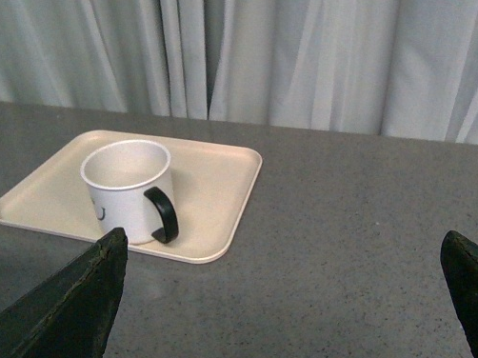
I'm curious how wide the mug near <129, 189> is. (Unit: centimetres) Roughly 8 centimetres.
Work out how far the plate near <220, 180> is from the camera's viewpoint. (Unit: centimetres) Roughly 53 centimetres.
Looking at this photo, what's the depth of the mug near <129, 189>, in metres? Roughly 0.38 metres.
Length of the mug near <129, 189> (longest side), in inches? Roughly 5 inches.
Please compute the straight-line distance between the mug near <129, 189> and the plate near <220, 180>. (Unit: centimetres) Roughly 17 centimetres.
